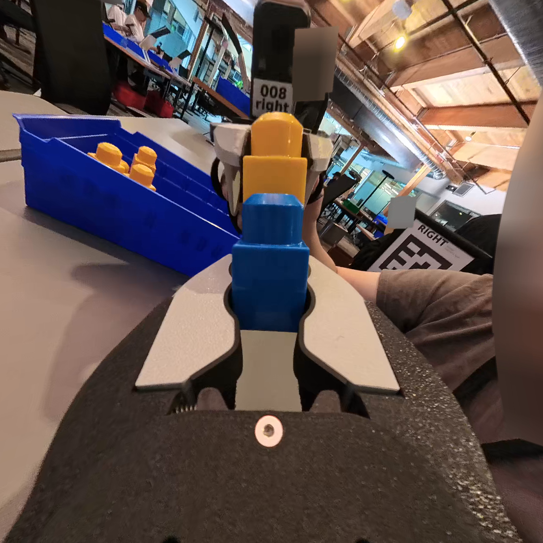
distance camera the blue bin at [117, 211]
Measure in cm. 28.4
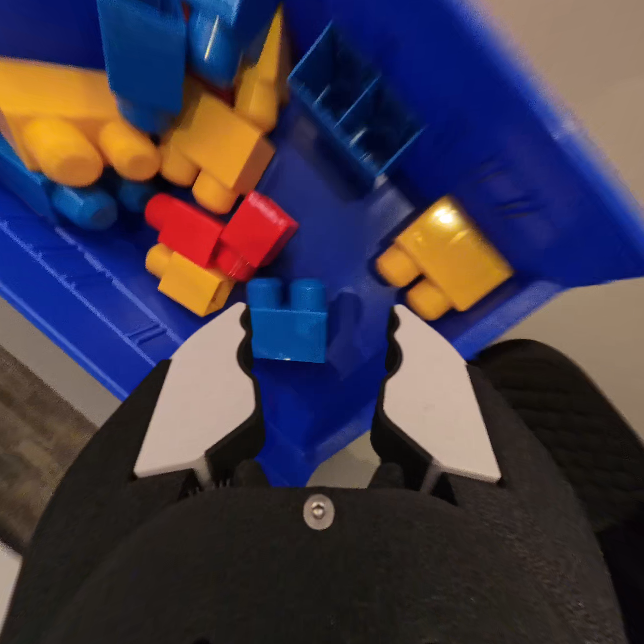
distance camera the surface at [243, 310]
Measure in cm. 11.6
